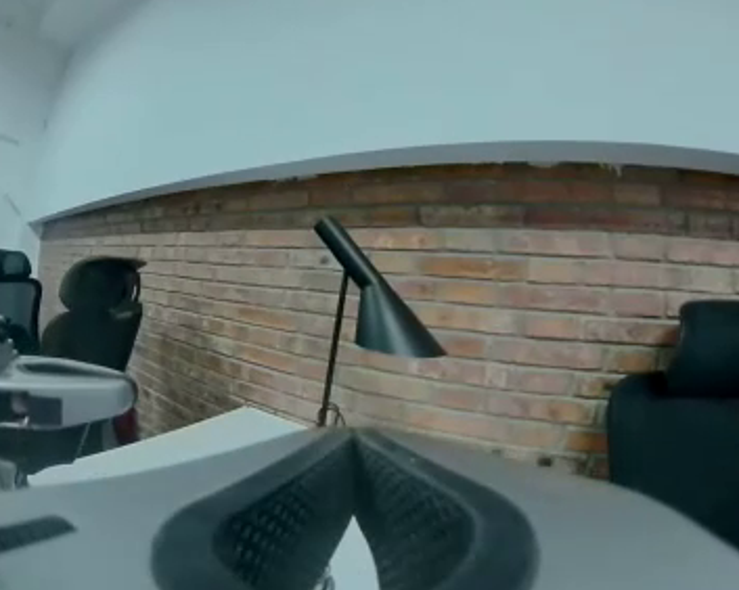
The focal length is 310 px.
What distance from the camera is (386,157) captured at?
2.218 ft

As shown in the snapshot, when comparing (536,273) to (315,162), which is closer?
(536,273)

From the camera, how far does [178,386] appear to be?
1.080 m

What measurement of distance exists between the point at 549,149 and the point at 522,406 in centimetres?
53.5

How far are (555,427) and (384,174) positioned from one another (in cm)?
72.0

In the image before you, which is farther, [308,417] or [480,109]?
[308,417]

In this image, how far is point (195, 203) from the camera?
106.5cm

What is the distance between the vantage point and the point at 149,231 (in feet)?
3.905

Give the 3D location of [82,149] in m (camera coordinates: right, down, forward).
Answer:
(-1.710, -0.843, 1.355)

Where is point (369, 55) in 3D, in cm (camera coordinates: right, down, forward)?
(0.6, -58.3, 65.0)

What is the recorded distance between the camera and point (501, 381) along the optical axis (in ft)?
2.177

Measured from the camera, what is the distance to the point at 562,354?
2.026ft

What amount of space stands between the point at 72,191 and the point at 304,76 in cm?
172.7

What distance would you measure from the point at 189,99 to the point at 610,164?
130.7cm

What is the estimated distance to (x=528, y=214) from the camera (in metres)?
0.649

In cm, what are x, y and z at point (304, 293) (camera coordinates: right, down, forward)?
(-17.8, -0.2, 85.9)

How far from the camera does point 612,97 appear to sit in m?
0.454

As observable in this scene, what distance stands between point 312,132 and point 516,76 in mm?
475

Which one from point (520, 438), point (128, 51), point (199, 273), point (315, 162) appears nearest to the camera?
point (520, 438)

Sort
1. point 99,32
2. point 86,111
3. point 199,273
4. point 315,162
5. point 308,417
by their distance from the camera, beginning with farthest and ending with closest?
point 99,32 → point 86,111 → point 199,273 → point 308,417 → point 315,162

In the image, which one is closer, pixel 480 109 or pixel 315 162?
pixel 480 109

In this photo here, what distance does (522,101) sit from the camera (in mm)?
523

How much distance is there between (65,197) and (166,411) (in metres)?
1.531
